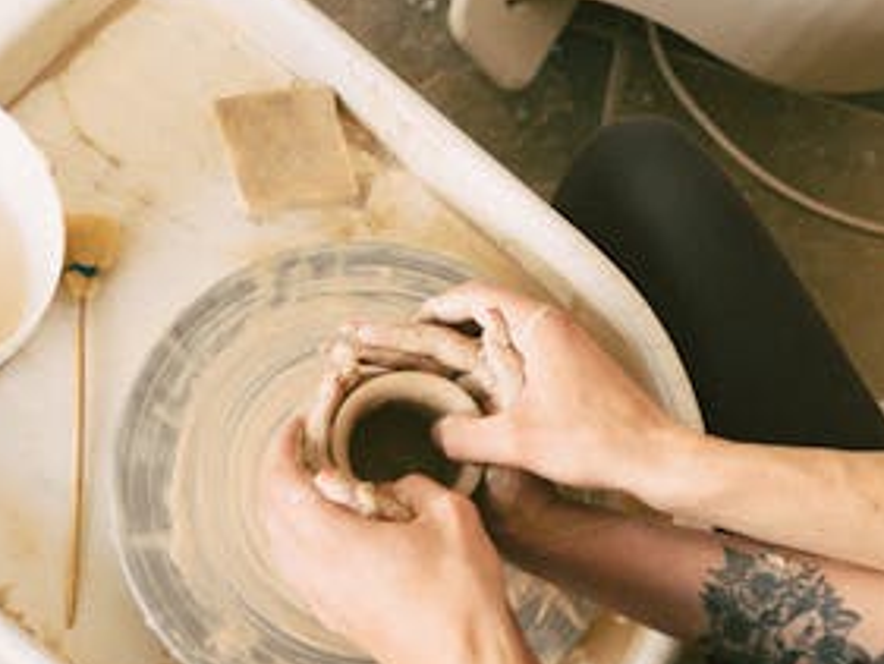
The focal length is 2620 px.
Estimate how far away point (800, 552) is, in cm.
130.9
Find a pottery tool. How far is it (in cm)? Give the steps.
Location: (80, 287)
Edge pixels: (70, 627), (92, 212)
Apparent size = √((92 − 70)² + (627 − 212)²) = 416 px
True size ≈ 19.2 cm
Distance from the camera = focal length × true size / apparent size = 2620 × 19.2 / 416 = 120.9 cm
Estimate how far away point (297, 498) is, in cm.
117.2
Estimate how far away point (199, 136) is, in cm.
124.9
